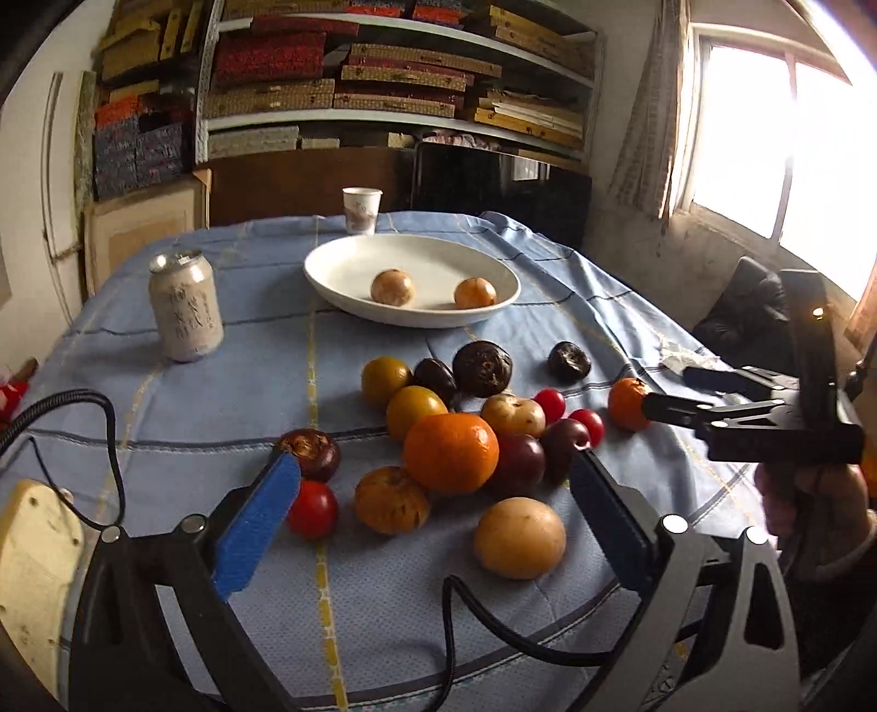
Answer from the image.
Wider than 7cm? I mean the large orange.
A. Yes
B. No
B.
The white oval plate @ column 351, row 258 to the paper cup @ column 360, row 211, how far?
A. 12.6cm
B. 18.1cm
B.
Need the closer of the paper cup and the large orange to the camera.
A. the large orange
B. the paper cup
A.
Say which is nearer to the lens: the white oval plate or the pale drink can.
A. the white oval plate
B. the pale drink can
B.
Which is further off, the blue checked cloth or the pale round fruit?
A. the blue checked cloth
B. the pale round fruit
A.
